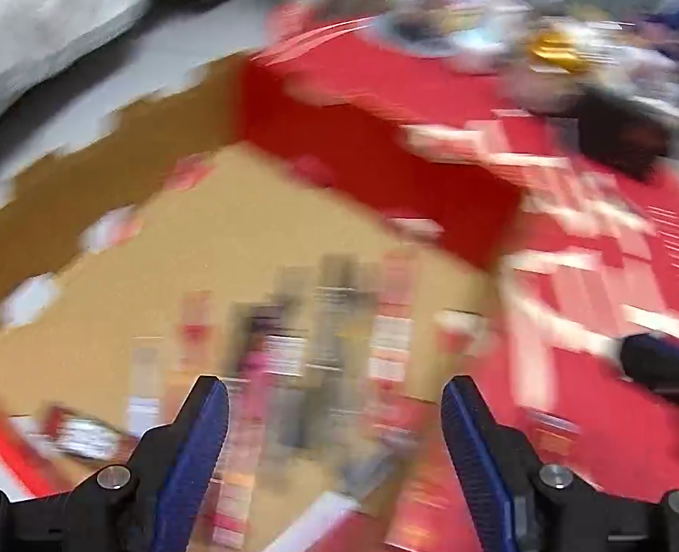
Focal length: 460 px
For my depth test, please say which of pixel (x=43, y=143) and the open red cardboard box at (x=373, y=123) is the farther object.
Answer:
Pixel (x=43, y=143).
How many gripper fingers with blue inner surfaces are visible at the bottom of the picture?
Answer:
Two fingers.
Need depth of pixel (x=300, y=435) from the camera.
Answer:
0.237 m.
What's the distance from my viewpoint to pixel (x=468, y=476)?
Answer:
0.090 m.
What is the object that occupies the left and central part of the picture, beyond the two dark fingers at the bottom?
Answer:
It is an open cardboard box with a brown interior and a red panel on one side.
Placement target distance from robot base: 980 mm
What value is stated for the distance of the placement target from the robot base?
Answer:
980 mm.
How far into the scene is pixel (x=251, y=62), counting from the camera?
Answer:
0.316 m.
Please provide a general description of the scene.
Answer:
The blurred photograph shows an open cardboard box holding a number of small, slender items in red, pink, black and white. The box is beside a red surface with pale markings, and more assorted objects appear in the upper right. Two dark gripper fingers with blue inner surfaces extend into view from the bottom.
